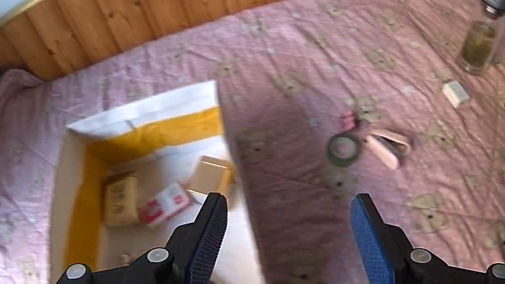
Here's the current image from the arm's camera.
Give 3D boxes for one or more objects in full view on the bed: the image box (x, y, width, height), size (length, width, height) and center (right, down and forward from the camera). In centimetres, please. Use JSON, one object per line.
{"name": "pink stapler", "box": [364, 129, 48, 41], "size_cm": [5.9, 4.6, 2.1], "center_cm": [18.1, 0.8, 36.4]}
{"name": "white eraser", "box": [442, 81, 28, 27], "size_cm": [4.2, 3.2, 1.8], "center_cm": [33.1, -7.4, 38.9]}

